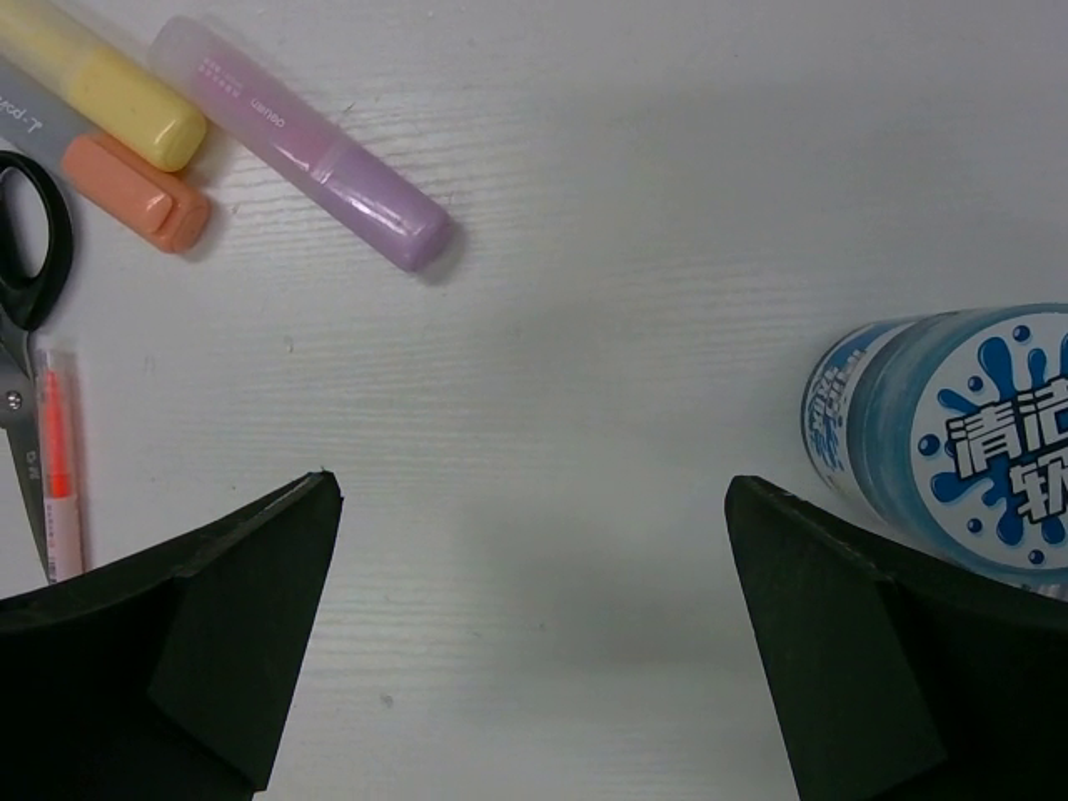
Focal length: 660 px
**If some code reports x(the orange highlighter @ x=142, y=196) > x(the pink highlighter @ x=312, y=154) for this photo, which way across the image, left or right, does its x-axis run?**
left

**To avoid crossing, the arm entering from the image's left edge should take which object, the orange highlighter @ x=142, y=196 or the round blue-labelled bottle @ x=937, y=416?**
the orange highlighter

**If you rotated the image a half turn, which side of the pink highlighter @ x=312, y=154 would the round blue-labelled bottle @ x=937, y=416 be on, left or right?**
left

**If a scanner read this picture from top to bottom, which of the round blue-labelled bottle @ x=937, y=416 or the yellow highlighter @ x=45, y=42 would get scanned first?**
the yellow highlighter

